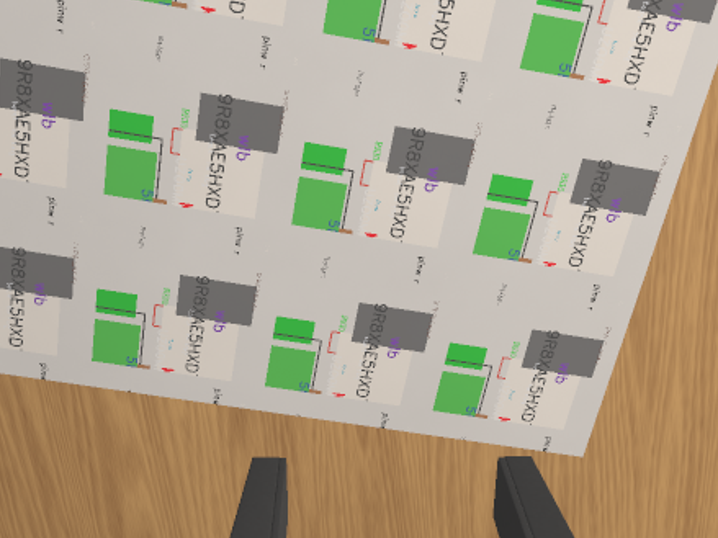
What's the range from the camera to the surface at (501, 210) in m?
0.297m.
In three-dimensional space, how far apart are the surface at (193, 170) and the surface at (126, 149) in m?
0.026m.
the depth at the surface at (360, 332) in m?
0.313m.
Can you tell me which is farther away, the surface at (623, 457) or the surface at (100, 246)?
The surface at (623, 457).
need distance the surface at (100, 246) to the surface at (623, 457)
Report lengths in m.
0.238m.
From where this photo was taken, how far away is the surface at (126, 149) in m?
0.281m.
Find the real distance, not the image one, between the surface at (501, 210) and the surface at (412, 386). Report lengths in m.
0.083m.
